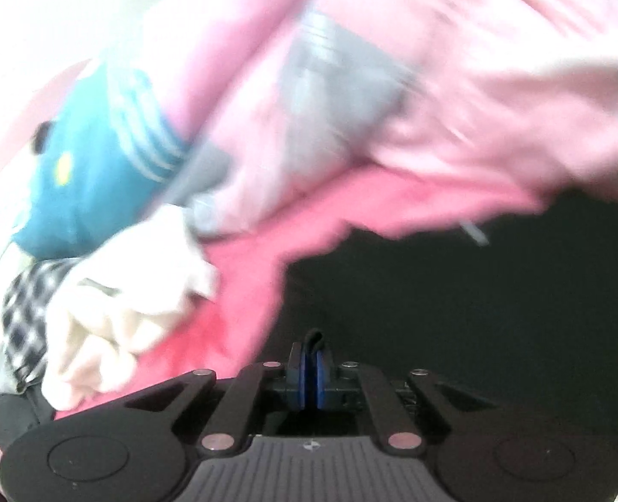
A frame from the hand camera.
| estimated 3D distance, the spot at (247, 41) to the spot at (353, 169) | 21 cm |
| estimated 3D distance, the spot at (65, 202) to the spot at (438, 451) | 55 cm |
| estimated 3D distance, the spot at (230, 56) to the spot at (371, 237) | 28 cm |
